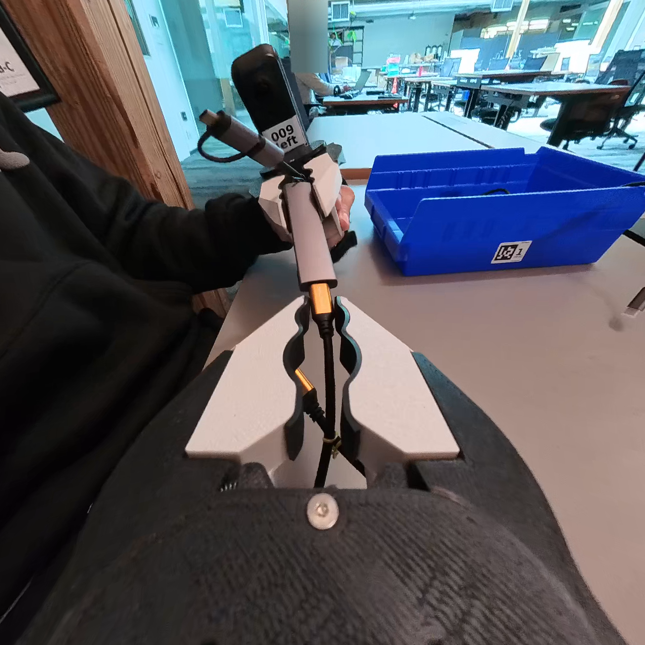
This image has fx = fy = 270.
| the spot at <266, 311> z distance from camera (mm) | 314 |
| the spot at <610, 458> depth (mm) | 188 |
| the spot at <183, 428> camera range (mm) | 68 |
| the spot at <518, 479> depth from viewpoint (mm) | 58 |
